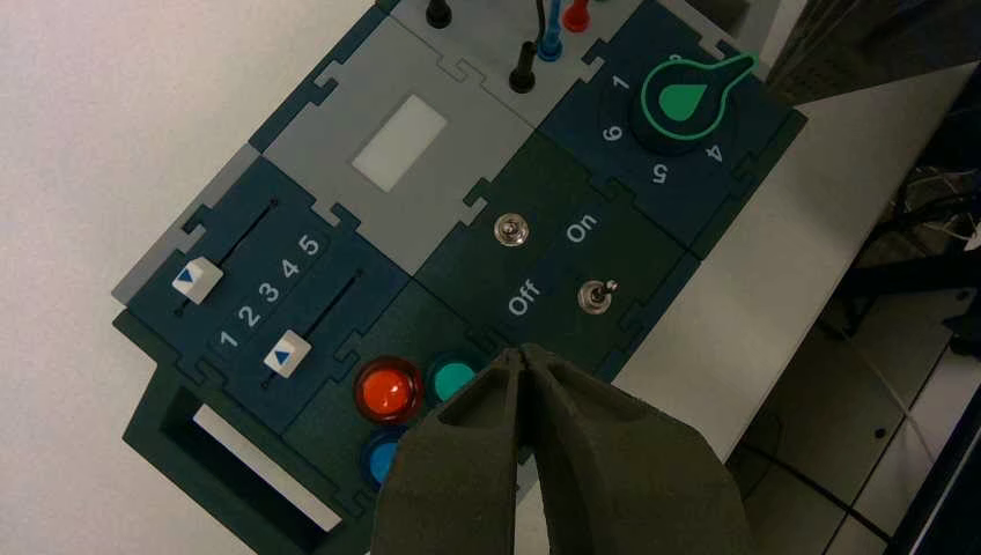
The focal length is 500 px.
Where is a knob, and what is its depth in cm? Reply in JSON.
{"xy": [683, 97], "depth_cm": 24.4}
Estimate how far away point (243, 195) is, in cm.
25.2
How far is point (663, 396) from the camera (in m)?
0.335
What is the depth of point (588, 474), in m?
0.078
